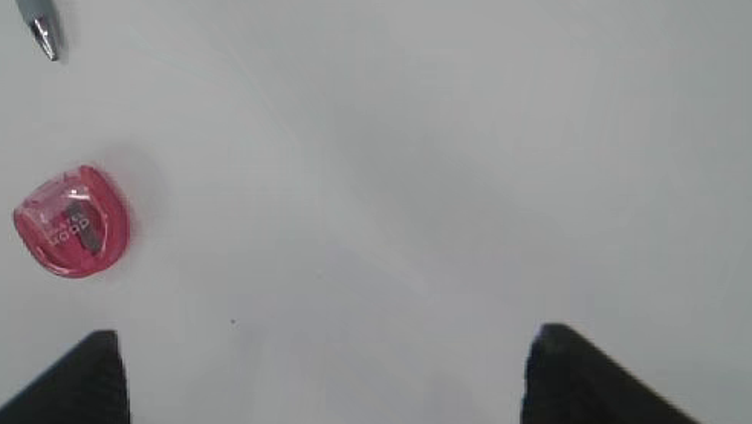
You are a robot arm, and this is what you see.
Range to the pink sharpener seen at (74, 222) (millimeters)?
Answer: Approx. 291 millimeters.
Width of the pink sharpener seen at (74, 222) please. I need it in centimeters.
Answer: Approx. 4.0 centimeters.
